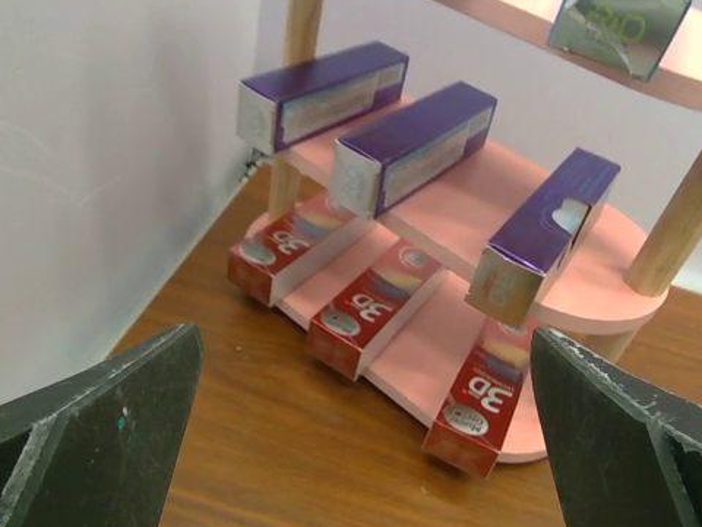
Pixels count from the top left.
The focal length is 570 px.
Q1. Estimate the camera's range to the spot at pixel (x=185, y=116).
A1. 613 mm

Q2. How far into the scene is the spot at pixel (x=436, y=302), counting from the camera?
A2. 602 mm

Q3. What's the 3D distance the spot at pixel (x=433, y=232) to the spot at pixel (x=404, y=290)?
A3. 148 mm

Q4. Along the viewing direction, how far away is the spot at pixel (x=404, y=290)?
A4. 551 mm

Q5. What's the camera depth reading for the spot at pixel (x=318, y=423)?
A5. 501 mm

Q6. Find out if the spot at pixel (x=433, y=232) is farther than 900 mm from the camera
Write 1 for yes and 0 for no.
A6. 0

